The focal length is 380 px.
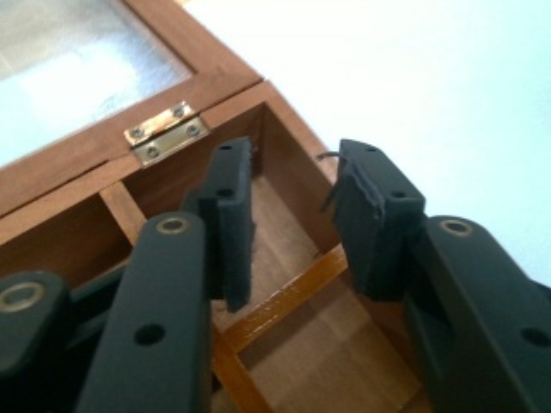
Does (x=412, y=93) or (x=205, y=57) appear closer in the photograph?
(x=205, y=57)

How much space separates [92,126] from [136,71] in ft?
0.105

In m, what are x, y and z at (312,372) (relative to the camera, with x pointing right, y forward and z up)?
(0.015, 0.147, -0.066)

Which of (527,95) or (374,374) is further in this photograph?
(527,95)

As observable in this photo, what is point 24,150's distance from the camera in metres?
0.163

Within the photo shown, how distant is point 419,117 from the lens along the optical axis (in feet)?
0.668

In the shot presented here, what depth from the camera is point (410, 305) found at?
0.081m

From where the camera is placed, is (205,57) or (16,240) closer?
(16,240)

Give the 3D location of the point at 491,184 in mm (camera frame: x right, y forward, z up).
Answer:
(111, 194, 11)

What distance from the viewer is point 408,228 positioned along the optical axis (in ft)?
0.262

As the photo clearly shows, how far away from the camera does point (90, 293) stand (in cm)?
7.2

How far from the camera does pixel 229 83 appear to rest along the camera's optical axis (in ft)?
0.447

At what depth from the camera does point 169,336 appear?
5.2 centimetres

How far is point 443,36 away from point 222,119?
17.3cm

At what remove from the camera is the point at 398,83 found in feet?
0.690

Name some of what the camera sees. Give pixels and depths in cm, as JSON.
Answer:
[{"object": "brass hinge", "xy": [167, 133], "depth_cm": 12.5}]

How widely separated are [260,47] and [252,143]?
84mm

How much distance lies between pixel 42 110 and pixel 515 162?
0.240 m
